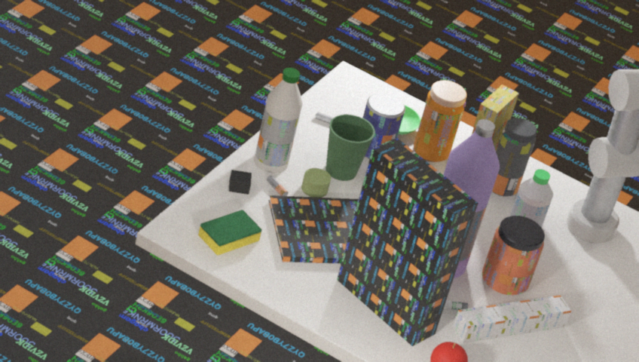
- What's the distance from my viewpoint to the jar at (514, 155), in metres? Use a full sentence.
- The camera depth at the jar at (514, 155) is 3.32 m.
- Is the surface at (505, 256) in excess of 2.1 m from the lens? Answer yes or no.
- Yes
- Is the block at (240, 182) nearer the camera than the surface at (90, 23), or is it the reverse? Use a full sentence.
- Between the surface at (90, 23) and the block at (240, 182), the nearer to the camera turns out to be the block at (240, 182).
